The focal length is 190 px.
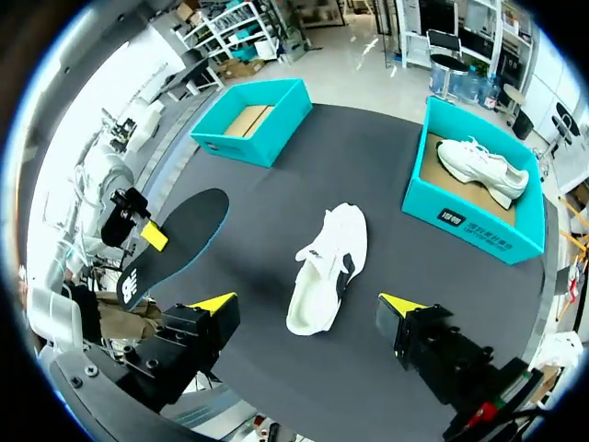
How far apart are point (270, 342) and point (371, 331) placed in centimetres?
24.2

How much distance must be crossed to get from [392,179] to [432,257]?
8.60 inches

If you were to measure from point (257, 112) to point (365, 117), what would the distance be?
456 millimetres

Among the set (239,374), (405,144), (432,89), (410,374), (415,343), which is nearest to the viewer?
(415,343)

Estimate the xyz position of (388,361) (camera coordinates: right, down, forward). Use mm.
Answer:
(176, 297, 324)

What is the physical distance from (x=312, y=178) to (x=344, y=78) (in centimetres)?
214.4

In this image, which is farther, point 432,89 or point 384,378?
point 432,89

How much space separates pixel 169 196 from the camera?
2.339 ft

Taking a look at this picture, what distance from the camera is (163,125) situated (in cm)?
115.0

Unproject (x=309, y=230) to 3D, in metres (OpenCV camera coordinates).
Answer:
(0.002, 0.010, 0.473)

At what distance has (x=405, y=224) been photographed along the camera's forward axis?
0.412 m

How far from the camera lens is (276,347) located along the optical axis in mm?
400

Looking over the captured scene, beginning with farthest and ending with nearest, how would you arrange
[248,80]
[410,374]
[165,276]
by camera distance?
[248,80]
[410,374]
[165,276]

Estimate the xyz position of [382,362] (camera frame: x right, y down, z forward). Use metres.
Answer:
(0.162, 0.299, 0.327)

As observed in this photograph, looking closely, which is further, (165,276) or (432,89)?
(432,89)

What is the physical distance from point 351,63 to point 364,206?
270.2cm

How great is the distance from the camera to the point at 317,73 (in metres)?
1.987

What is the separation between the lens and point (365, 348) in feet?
1.147

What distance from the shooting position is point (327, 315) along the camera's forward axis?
1.084 ft

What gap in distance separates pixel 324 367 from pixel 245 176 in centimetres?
59.3

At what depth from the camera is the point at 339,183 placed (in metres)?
0.491

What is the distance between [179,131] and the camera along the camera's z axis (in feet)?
3.158

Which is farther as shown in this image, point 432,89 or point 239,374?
point 432,89
